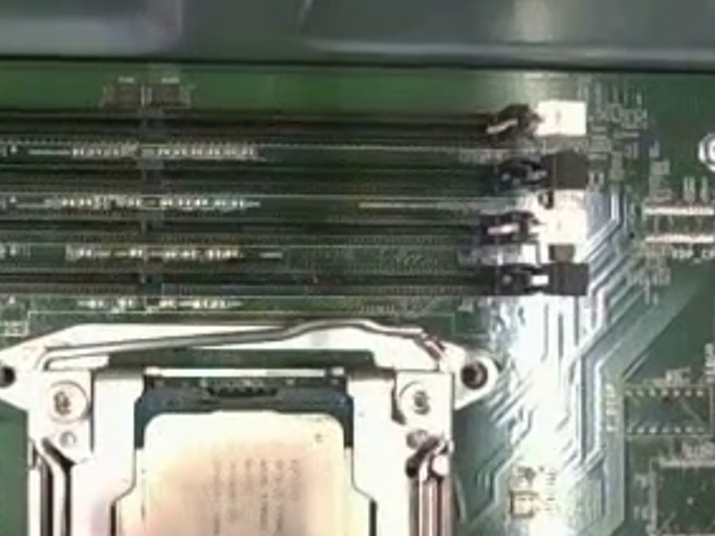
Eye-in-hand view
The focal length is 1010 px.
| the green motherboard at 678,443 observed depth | 22 cm |
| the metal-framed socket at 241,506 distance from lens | 19 cm |
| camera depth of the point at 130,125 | 20 cm |
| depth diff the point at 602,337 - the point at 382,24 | 3 cm |
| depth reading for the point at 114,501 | 19 cm |
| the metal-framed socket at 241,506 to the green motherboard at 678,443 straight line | 9 cm |
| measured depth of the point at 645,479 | 22 cm |
